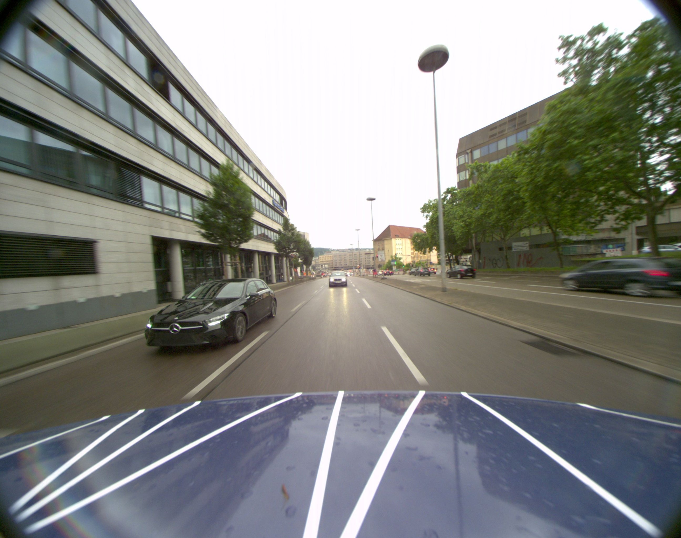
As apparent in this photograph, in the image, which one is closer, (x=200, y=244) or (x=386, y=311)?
(x=386, y=311)

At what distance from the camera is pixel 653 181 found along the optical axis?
1839 centimetres

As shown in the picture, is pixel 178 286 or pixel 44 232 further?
pixel 178 286

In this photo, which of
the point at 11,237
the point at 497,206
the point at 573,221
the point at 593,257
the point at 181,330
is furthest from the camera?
the point at 593,257

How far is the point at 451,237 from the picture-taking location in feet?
148

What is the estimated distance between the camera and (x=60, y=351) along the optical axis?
4.67 metres

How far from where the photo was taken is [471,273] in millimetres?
24196

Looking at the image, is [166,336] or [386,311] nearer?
[166,336]

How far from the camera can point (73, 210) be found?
9478 mm

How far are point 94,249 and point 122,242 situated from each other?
4.74ft

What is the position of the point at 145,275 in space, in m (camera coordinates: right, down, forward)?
(-10.41, 0.22, 12.65)

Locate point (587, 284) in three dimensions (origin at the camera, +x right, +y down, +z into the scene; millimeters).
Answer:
(10739, 572, 10438)

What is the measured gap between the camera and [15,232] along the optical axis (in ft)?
25.4

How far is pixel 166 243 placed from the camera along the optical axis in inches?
639

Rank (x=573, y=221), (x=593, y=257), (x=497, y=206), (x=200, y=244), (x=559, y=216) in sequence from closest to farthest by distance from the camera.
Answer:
(x=200, y=244)
(x=573, y=221)
(x=559, y=216)
(x=497, y=206)
(x=593, y=257)

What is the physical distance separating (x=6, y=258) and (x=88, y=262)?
97.2 inches

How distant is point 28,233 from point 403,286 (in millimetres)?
18216

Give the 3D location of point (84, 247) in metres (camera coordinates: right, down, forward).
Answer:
(-10.41, -0.99, 9.67)

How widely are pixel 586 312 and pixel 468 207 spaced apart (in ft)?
117

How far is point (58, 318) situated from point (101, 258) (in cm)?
289

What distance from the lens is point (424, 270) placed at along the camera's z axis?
37.7m

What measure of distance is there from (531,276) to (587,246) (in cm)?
1373

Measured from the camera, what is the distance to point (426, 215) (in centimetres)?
4808
